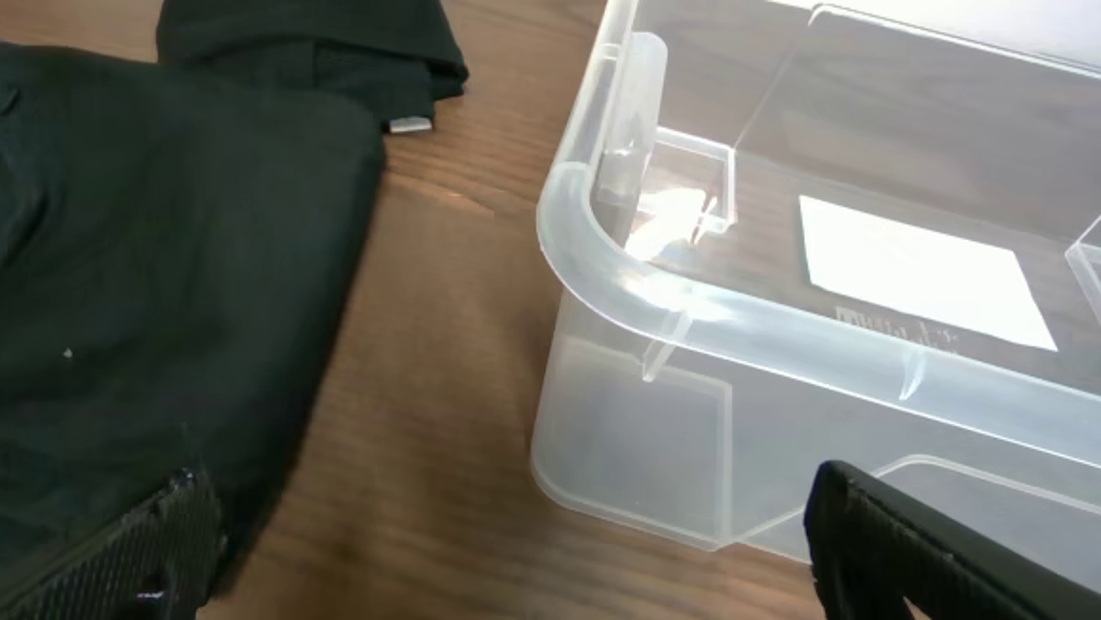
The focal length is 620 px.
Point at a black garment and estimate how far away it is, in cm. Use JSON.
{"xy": [297, 12], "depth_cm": 32.7}
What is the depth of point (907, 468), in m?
0.157
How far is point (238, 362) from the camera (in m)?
0.210
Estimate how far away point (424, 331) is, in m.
0.266
